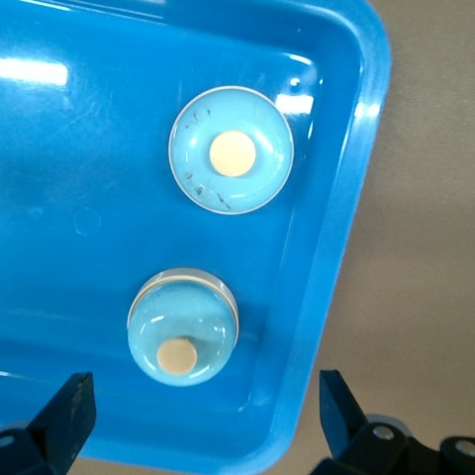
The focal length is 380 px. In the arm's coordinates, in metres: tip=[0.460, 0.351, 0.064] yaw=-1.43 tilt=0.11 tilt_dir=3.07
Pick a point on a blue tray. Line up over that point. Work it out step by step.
Blue tray: pixel (49, 207)
Where the gripper would land: (211, 344)
Offset right in the picture ≈ -0.091 m
Offset up in the picture ≈ 0.066 m
Picture right, in the arm's axes = (cos(yaw), sin(yaw)) = (cos(-1.43), sin(-1.43)) = (0.140, -0.990)
Picture up, in the arm's axes = (-sin(yaw), cos(yaw)) = (0.990, 0.140)
Move = offset right · picture right + offset up · picture up = -0.091 · (0.140, -0.990) + 0.066 · (0.990, 0.140) = (0.053, 0.099) m
Goal = tip + move = (0.460, 0.351) + (0.053, 0.099) = (0.513, 0.450) m
Distance to move = √(0.053² + 0.099²) = 0.112 m
Lined up already (within 0.02 m)? 0.112 ≥ 0.02, so no
